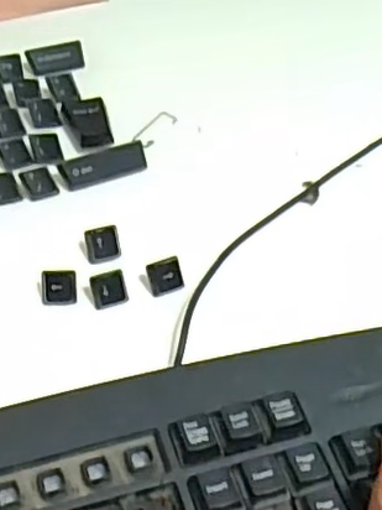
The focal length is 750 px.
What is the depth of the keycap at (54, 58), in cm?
49.5
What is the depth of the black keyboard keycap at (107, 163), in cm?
43.5
